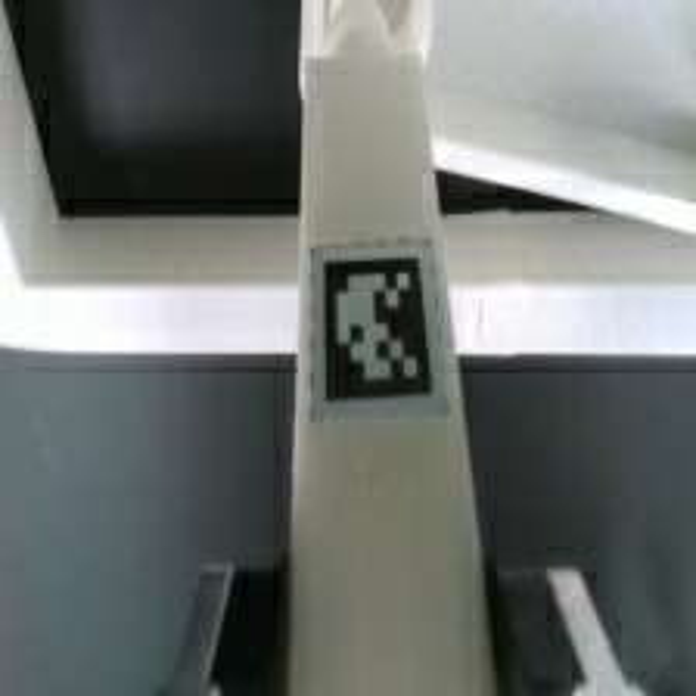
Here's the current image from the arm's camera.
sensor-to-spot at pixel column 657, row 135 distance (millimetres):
197
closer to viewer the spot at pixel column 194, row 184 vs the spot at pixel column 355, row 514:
spot at pixel column 355, row 514
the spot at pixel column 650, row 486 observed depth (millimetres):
273
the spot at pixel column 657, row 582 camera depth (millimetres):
303
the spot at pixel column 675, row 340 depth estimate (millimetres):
197
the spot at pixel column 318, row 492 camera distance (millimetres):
79
